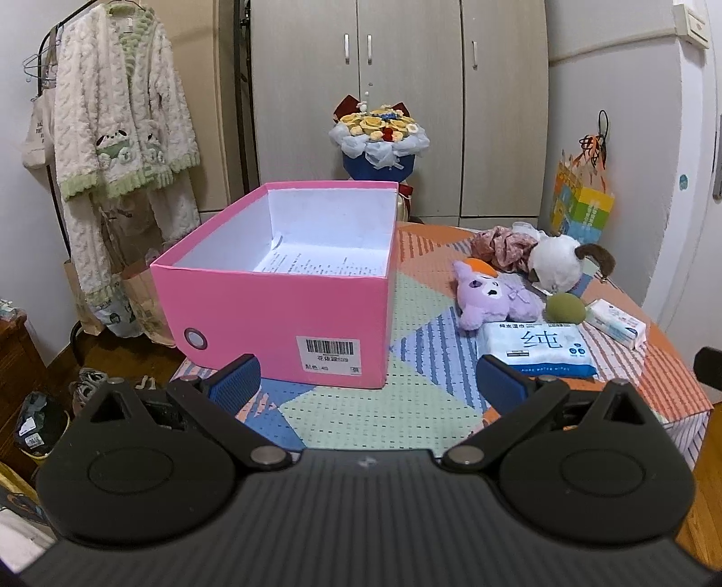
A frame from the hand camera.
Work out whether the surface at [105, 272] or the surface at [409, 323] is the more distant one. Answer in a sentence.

Comparing the surface at [105, 272] with the surface at [409, 323], the object at greater depth is the surface at [105, 272].

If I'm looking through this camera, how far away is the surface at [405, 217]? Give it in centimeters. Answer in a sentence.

The z-distance from the camera to the surface at [405, 217] is 96 centimeters.

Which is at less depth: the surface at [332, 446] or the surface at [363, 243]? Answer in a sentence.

When the surface at [332, 446] and the surface at [363, 243] are compared by distance to the camera, the closer is the surface at [332, 446].

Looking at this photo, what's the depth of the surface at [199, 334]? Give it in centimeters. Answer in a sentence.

From the viewpoint of this photo, the surface at [199, 334] is 27 centimeters away.

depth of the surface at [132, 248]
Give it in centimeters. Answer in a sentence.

In this image, the depth of the surface at [132, 248] is roughly 124 centimeters.

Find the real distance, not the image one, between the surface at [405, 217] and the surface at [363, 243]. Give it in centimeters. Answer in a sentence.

Measured point to point, the surface at [405, 217] and the surface at [363, 243] are 48 centimeters apart.

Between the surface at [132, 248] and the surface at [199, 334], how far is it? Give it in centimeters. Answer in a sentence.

In the real scene, the surface at [199, 334] and the surface at [132, 248] are separated by 133 centimeters, point to point.

